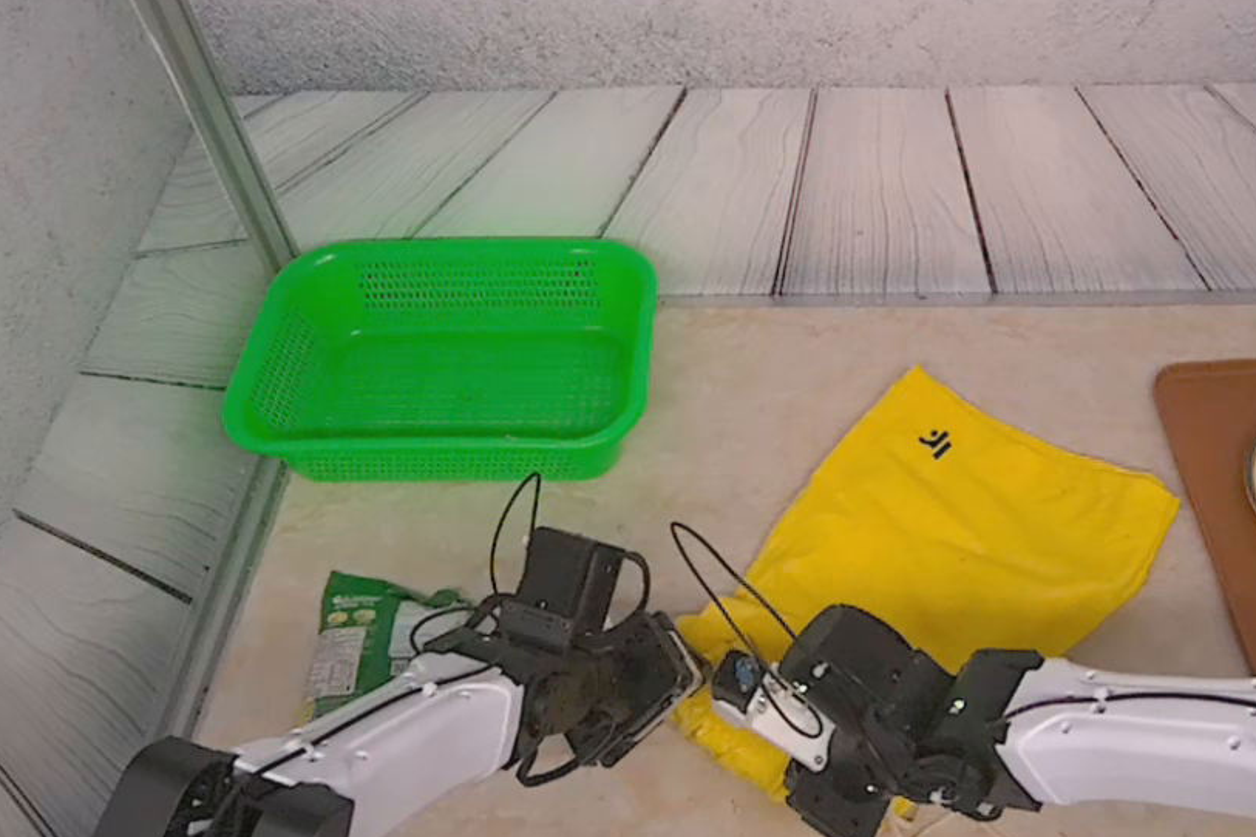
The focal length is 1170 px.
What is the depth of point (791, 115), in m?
1.100
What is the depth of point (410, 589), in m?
1.007
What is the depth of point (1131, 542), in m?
0.997
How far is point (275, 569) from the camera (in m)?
1.038
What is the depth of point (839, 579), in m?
0.983
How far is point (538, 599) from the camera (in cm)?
73.2
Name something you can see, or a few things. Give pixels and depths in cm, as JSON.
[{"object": "green plastic basket", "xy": [357, 360], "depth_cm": 118.0}]
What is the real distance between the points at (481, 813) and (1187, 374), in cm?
77.6
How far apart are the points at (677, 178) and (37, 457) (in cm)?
59.3
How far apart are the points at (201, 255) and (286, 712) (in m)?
0.431
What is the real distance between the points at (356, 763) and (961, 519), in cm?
62.6
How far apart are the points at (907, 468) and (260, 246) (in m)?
0.686
